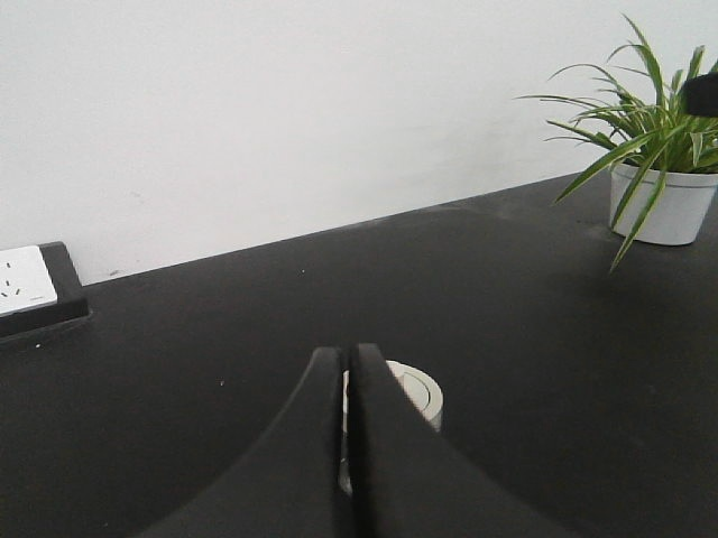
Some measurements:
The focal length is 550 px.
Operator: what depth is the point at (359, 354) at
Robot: approximately 11.6 cm
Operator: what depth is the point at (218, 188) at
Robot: approximately 83.9 cm
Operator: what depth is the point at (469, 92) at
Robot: approximately 111.1 cm
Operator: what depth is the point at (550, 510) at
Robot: approximately 42.4 cm
